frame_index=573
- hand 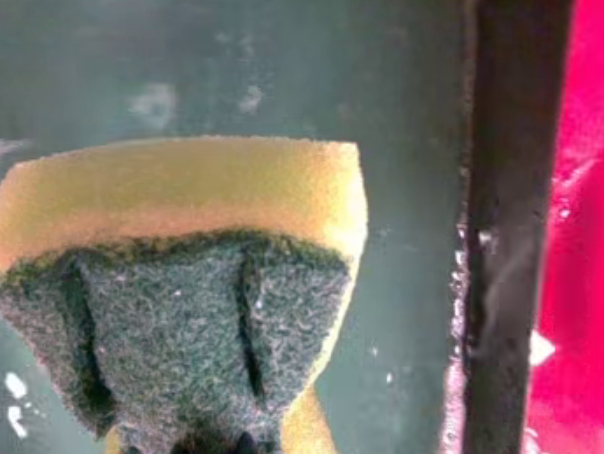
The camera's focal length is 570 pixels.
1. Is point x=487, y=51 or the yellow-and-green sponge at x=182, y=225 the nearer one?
yellow-and-green sponge at x=182, y=225
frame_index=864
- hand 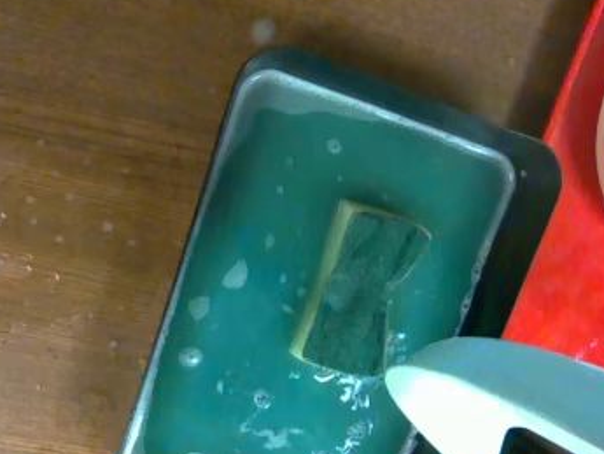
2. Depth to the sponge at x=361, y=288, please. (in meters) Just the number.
0.332
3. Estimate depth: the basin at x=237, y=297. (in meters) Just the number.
0.327
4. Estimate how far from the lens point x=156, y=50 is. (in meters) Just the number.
0.309
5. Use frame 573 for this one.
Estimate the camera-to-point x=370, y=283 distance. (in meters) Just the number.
0.182
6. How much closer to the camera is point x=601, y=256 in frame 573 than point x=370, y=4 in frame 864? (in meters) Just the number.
0.144
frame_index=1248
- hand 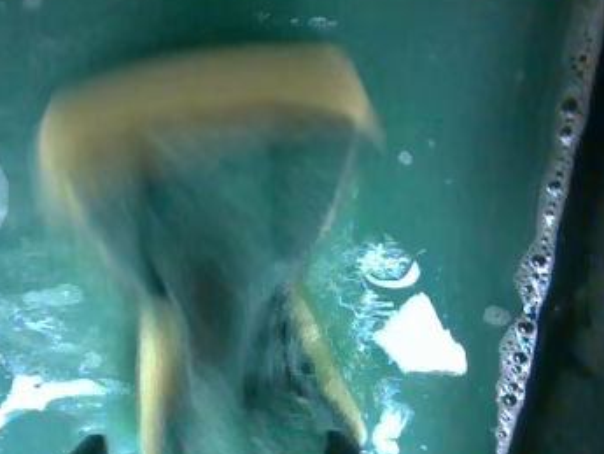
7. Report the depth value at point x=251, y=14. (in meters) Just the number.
0.105
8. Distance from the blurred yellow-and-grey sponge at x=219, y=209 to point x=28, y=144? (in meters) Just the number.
0.045
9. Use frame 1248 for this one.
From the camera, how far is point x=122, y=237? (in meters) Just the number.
0.100
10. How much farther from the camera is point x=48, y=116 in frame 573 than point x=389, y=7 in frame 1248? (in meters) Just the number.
0.045
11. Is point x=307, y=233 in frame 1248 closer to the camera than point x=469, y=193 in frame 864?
Yes.
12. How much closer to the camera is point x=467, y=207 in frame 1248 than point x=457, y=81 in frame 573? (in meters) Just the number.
0.037
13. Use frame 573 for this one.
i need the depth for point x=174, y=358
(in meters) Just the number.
0.079
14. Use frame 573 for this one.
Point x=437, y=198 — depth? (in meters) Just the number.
0.175
